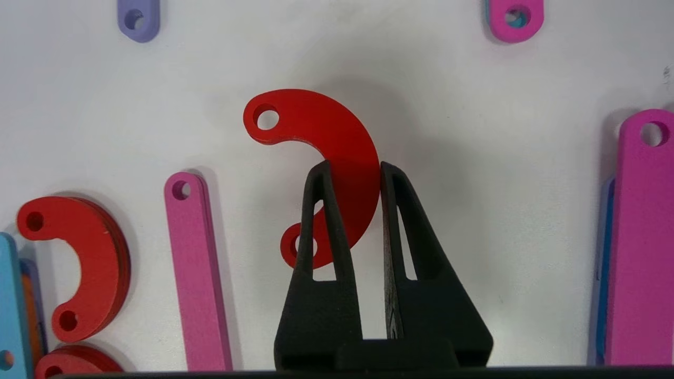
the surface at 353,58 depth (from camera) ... 15.2 cm
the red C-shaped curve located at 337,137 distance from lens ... 12.4 cm
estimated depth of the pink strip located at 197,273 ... 15.0 cm
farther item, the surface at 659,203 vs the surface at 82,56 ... The surface at 82,56
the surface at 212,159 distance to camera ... 15.9 cm
